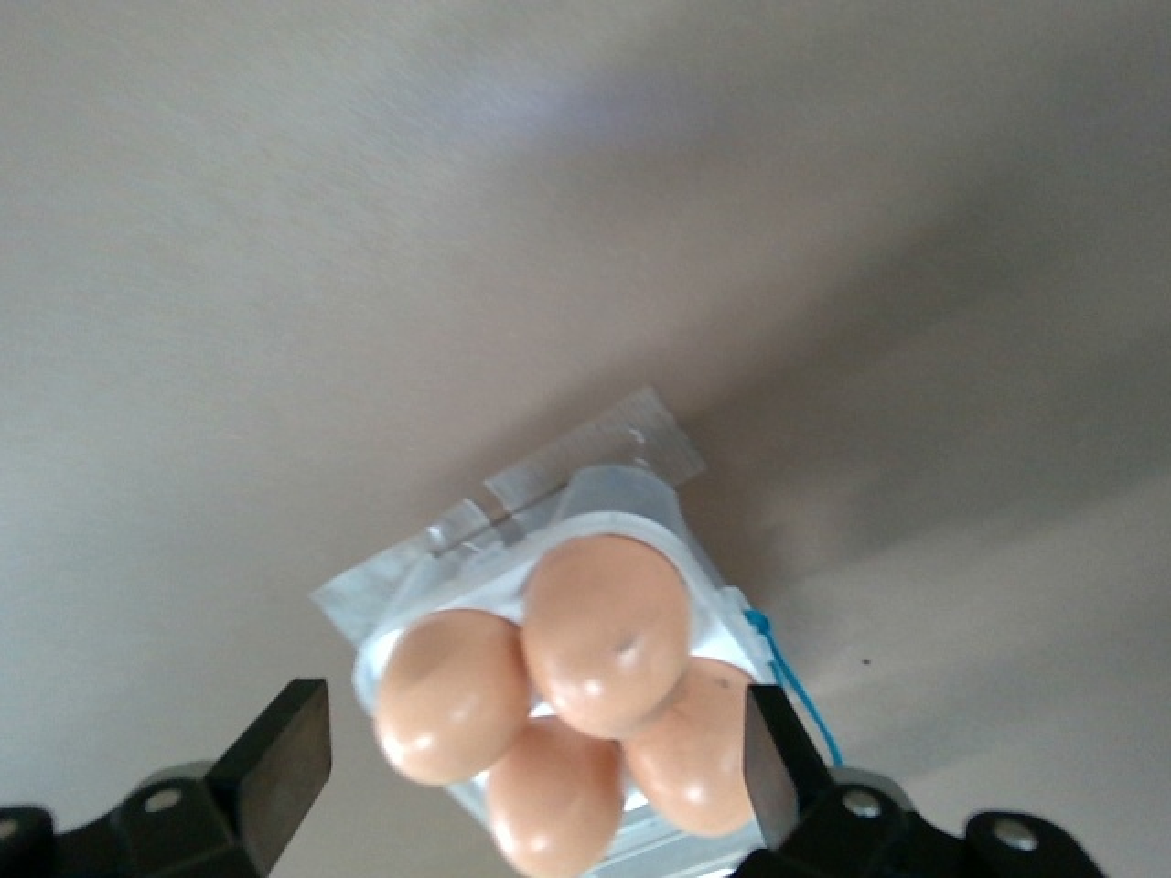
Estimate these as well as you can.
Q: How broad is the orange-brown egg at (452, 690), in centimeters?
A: 3.7 centimetres
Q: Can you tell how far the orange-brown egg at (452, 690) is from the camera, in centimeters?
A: 17.1 centimetres
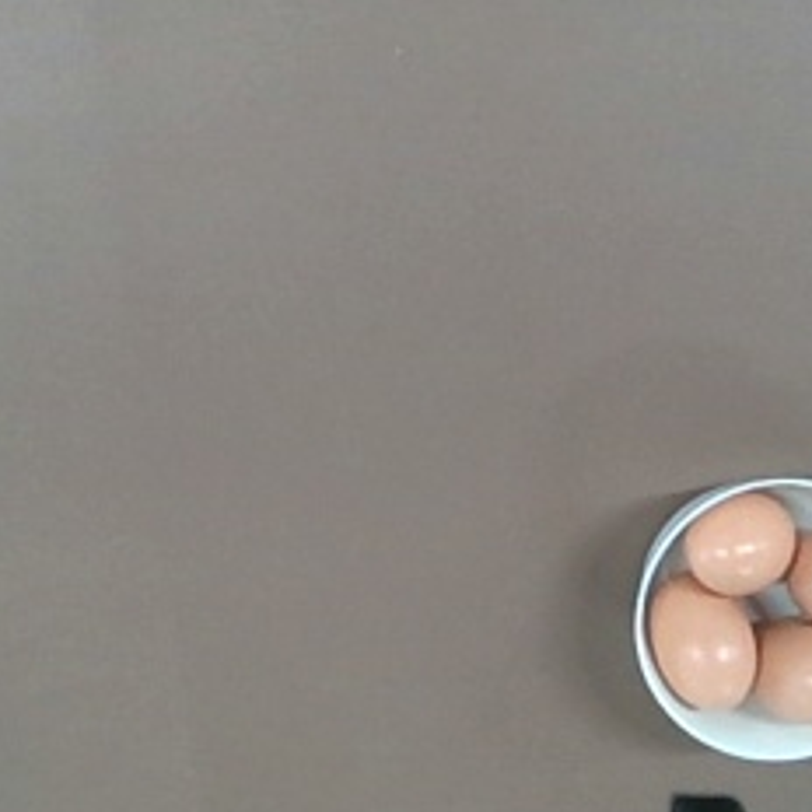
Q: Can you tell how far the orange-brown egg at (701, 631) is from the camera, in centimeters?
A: 54.3 centimetres
